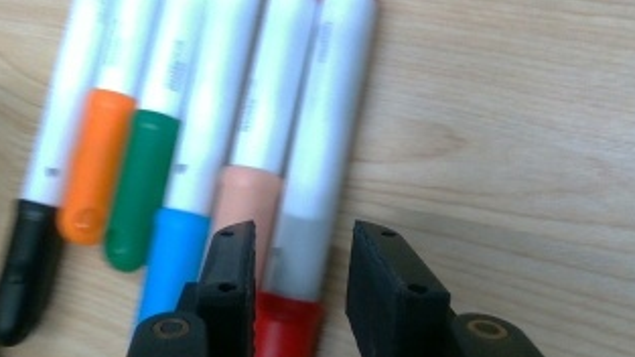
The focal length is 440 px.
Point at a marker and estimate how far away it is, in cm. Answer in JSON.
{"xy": [287, 299], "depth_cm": 11.0}
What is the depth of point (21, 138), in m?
0.163
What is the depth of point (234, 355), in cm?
7.5
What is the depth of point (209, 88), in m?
0.124
